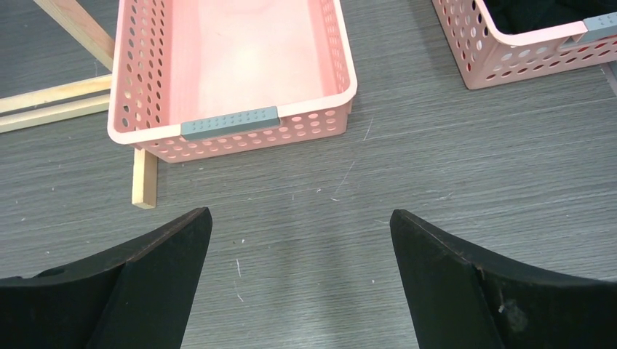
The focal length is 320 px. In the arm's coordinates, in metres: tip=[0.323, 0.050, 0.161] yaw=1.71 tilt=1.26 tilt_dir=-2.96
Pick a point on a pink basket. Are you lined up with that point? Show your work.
Pink basket: pixel (234, 83)
Where the gripper would land if lowered straight down: (324, 258)
Gap right in the picture ≈ -0.096 m
Gap up in the picture ≈ 0.195 m
Picture right, in the arm's axes = (cos(yaw), sin(yaw)) = (cos(1.71), sin(1.71)) = (-0.139, 0.990)
Picture up, in the arm's axes = (-sin(yaw), cos(yaw)) = (-0.990, -0.139)
Move = gap right * picture right + gap up * picture up = -0.096 * (-0.139, 0.990) + 0.195 * (-0.990, -0.139) = (-0.180, -0.122) m
Target = tip + move = (0.323, 0.050) + (-0.180, -0.122) = (0.143, -0.072) m
Length of the move = sqrt((-0.180)^2 + (-0.122)^2) = 0.217 m
Lined up (within 0.02 m)? 0.217 >= 0.02, so no
